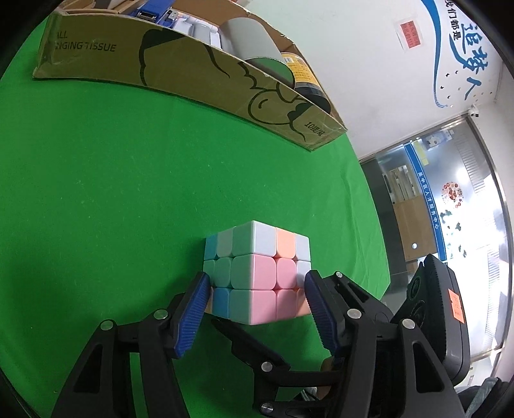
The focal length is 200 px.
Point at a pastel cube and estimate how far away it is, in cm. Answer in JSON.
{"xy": [250, 306], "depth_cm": 9.1}
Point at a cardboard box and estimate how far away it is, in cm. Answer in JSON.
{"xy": [220, 76], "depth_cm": 14.6}
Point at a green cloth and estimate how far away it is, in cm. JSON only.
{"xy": [116, 180], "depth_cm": 10.9}
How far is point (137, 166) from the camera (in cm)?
12.2
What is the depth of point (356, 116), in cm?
143.8
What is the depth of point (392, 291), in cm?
210.2
